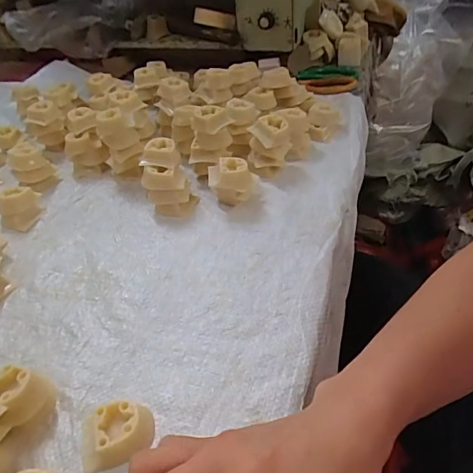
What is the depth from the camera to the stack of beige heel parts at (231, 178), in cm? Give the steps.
Edge pixels: (231, 156), (231, 205)
Actual size across the view ≈ 5.2 cm
Size in the image = 205 - 156 = 49 px
Focal length ≈ 430 px
Distance from the camera = focal length · actual size / size in the image = 430 · 5.2 / 49 = 45.6 cm
